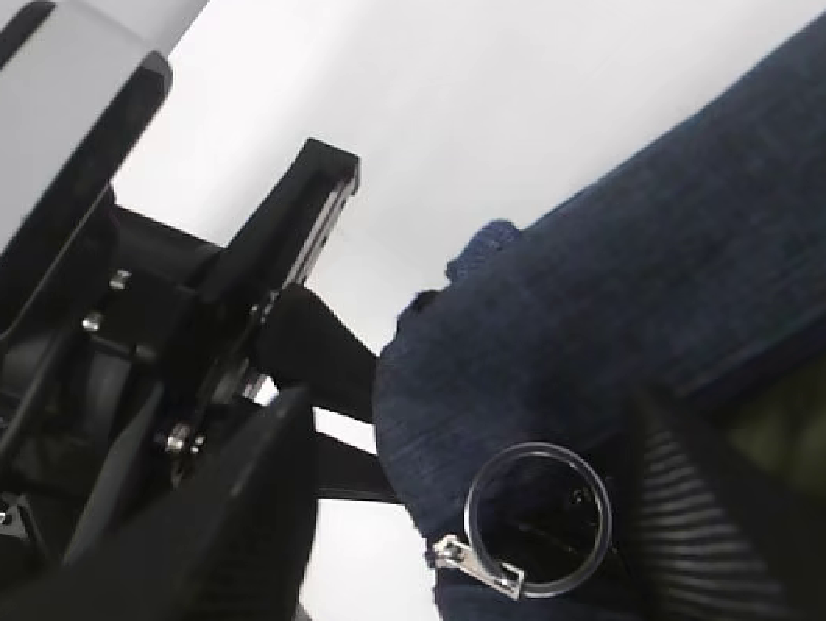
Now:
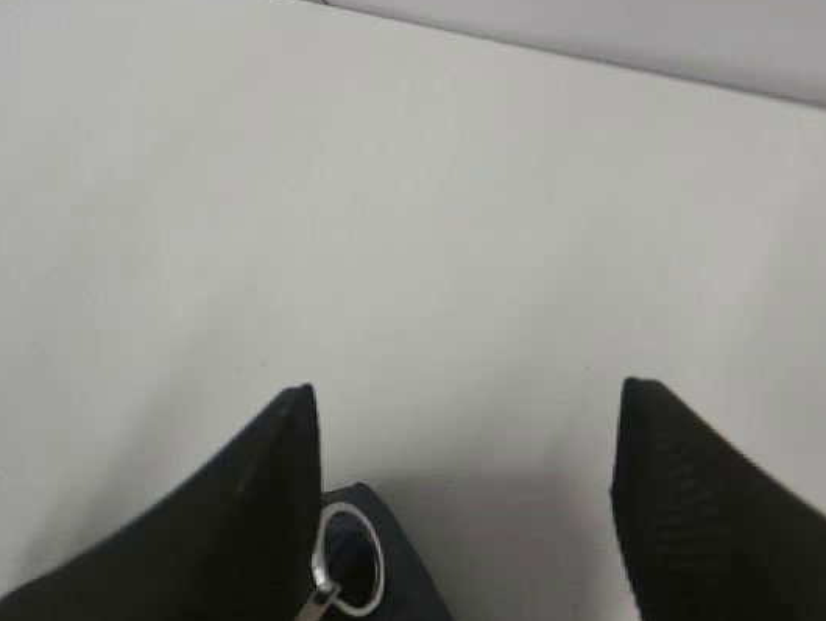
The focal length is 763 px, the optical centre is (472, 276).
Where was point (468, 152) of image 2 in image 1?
out of view
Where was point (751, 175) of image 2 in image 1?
out of view
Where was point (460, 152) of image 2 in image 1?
out of view
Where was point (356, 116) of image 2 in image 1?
out of view
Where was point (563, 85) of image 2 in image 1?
out of view
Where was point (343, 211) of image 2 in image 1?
out of view
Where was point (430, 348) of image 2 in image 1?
out of view
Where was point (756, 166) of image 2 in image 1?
out of view
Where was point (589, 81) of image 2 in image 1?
out of view
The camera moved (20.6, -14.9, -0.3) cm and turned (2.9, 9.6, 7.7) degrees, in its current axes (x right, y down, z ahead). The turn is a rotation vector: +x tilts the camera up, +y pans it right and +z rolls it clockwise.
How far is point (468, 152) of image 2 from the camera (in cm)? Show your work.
Match in image 1: out of view, so can't triangulate
Depth by eye ≈ 38.7 cm
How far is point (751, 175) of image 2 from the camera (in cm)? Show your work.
Match in image 1: out of view, so can't triangulate
Depth by eye ≈ 31.5 cm
